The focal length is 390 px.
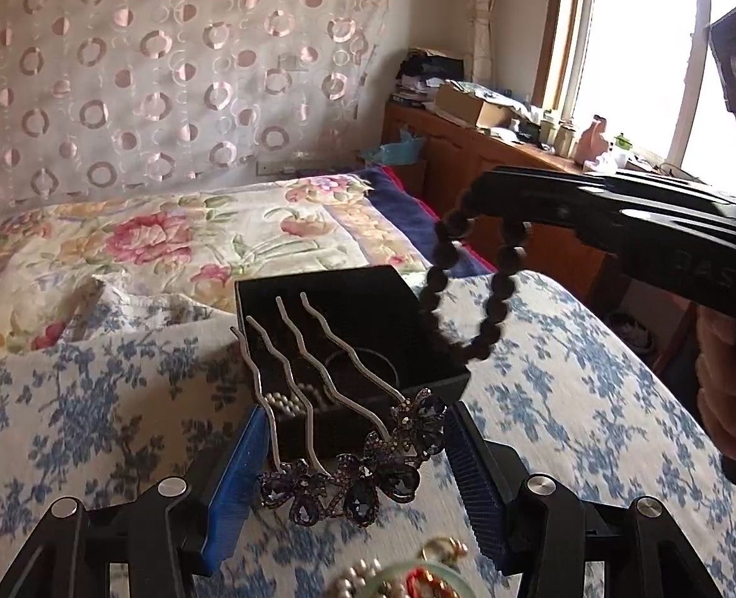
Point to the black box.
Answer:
(368, 305)

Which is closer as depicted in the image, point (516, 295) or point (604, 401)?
point (604, 401)

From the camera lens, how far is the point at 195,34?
1392mm

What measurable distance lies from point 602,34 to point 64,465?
2276 millimetres

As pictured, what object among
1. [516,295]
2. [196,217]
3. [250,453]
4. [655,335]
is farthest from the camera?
[655,335]

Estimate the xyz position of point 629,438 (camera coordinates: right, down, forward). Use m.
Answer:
(0.228, 0.118, 0.265)

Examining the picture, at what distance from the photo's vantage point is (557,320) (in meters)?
0.390

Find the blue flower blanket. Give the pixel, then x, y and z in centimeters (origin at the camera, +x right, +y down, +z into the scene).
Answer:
(579,402), at (18.6, 8.8, 29.5)

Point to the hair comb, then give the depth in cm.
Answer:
(361, 496), 10.6 cm

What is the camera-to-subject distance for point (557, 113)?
166.6 centimetres

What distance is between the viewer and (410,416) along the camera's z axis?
0.122 meters

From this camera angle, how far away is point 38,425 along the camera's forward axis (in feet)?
0.643

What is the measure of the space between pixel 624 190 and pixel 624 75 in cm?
189.5

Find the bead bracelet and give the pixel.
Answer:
(469, 288)

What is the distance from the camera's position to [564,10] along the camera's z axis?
4.428 feet

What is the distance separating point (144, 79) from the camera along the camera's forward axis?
4.585ft

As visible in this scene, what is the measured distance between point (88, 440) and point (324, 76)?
2.063 metres

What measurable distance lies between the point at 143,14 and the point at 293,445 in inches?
78.08

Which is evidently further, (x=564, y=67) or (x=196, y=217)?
(x=564, y=67)

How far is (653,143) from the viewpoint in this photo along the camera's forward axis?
1.283 m

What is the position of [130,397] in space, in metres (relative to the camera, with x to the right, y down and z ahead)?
(-0.173, 0.071, 0.238)
